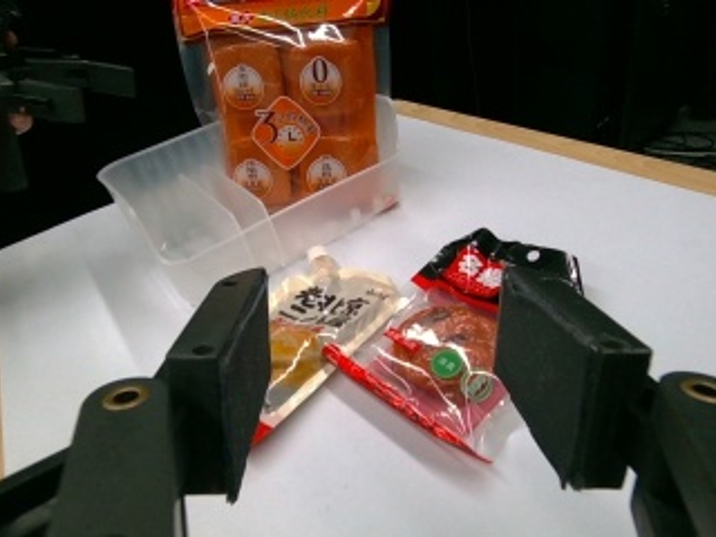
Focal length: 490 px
<question>From the camera's point of view, is the spot at <551, 437> more than 4 inches away? Return a boolean.</question>
<answer>False</answer>
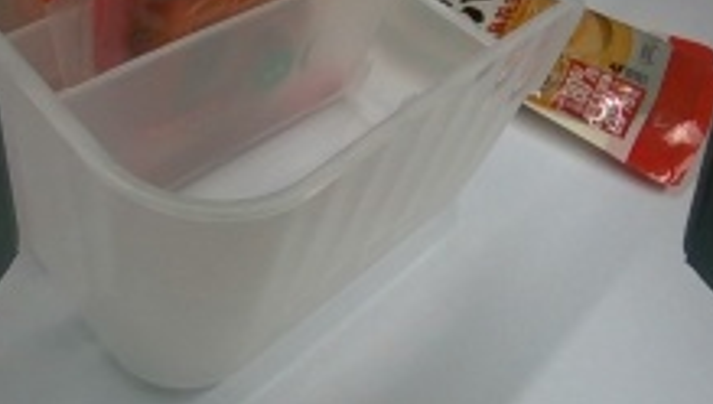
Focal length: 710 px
<question>From the camera's point of view, is the spot at <249, 190> more than 12 inches away? Return a boolean.</question>
<answer>False</answer>
